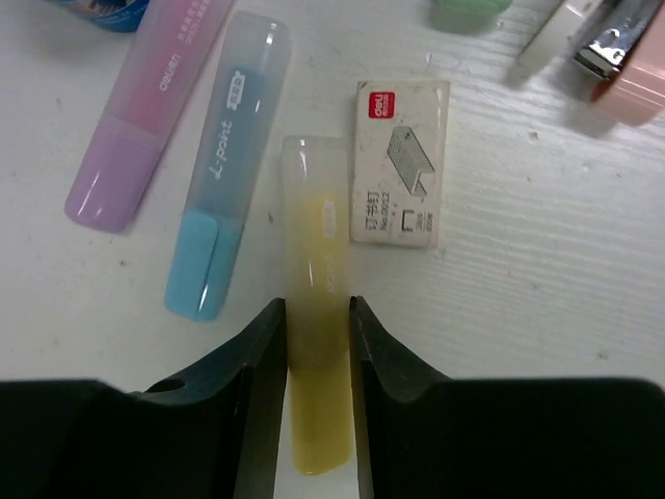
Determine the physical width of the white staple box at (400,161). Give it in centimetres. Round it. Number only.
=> 3
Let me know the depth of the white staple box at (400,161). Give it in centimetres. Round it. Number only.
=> 14
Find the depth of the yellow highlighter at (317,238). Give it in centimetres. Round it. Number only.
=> 14
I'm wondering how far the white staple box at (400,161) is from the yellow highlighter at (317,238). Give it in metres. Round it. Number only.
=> 0.04
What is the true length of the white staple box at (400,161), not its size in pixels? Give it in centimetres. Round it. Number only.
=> 5
